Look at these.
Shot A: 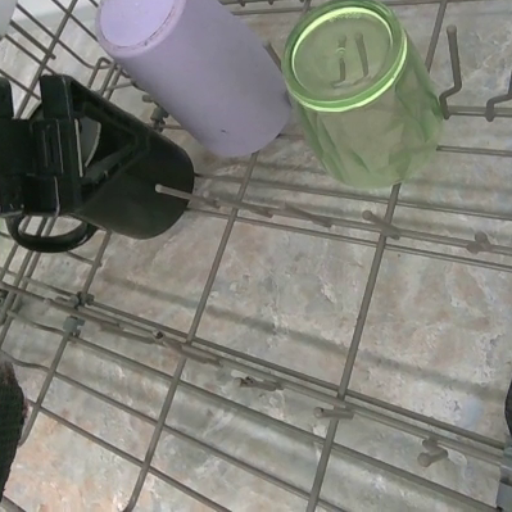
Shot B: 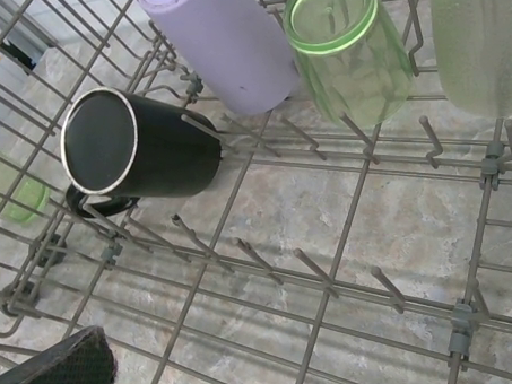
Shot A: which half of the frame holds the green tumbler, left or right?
right

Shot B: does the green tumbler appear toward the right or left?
right

